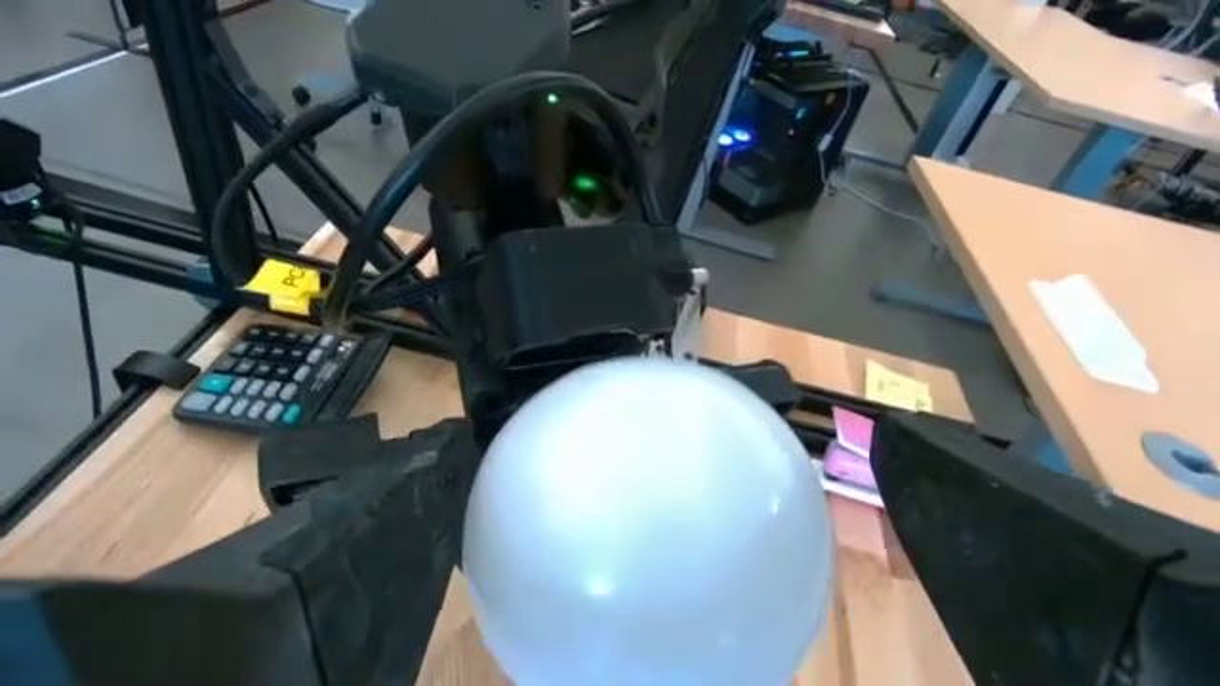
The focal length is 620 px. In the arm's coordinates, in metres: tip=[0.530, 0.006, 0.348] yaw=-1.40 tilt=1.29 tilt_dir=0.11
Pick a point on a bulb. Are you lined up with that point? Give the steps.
Bulb: at (645, 536)
Where the gripper would land, going straight down: (668, 453)
Gap right in the picture ≈ -0.005 m
Gap up in the picture ≈ -0.018 m
Picture right, in the arm's axes = (cos(yaw), sin(yaw)) = (cos(-1.40), sin(-1.40)) = (0.170, -0.985)
Picture up, in the arm's axes = (-sin(yaw), cos(yaw)) = (0.985, 0.170)
Move = gap right × picture right + gap up × picture up = -0.005 × (0.170, -0.985) + (-0.018) × (0.985, 0.170) = (-0.019, 0.002) m
Goal = tip + move = (0.530, 0.006) + (-0.019, 0.002) = (0.511, 0.008) m
Length of the move = √((-0.019)² + 0.002²) = 0.019 m
Lined up (within 0.02 m)? 0.019 < 0.02, so yes
